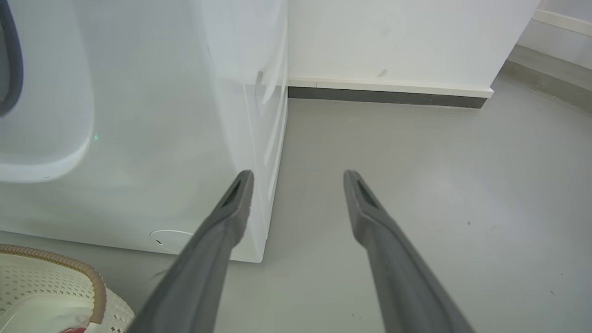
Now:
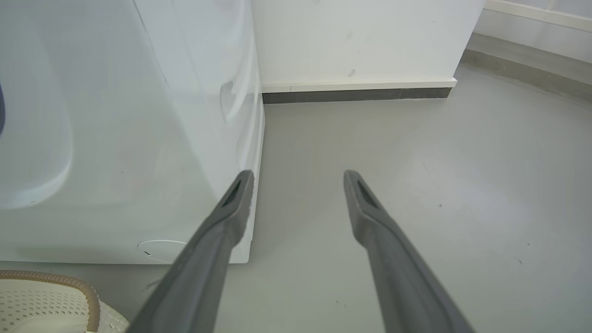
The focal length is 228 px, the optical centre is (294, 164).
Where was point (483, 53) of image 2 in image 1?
[522, 66]
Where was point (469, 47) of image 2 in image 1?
[510, 58]
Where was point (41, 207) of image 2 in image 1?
[54, 185]
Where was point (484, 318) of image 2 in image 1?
out of view
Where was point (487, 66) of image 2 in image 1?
[524, 80]
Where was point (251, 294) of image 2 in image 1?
[260, 296]
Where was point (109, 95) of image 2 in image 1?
[138, 68]
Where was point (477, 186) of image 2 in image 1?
[509, 206]
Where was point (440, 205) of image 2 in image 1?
[468, 223]
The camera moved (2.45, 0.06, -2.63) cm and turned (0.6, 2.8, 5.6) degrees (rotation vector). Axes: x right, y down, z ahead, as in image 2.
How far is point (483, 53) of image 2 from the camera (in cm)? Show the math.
Match in image 1: (522, 66)
Lens distortion: too large to triangulate
Estimated depth ≈ 101.5 cm
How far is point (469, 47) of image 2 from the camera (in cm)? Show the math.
Match in image 1: (510, 58)
Lens distortion: too large to triangulate
Estimated depth ≈ 104.8 cm
